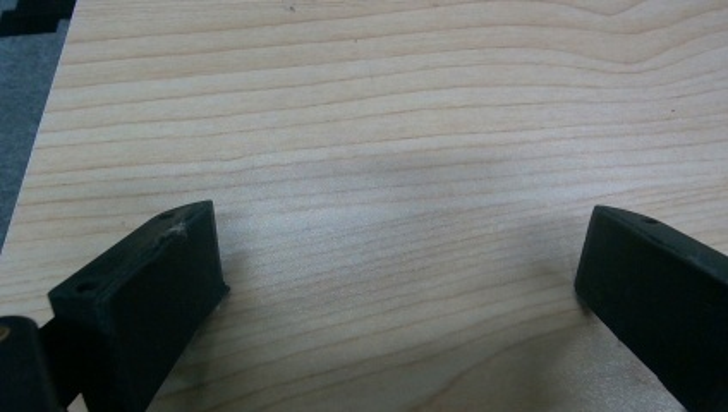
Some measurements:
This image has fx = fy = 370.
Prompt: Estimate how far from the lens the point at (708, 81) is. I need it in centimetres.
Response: 12.6 cm

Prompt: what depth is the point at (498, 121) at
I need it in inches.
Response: 4.7 in

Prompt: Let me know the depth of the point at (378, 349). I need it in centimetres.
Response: 9.3 cm

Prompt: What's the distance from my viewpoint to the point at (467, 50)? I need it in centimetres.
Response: 13.3 cm

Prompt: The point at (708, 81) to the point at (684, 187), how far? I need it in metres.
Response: 0.046 m

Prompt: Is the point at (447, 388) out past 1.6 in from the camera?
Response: yes

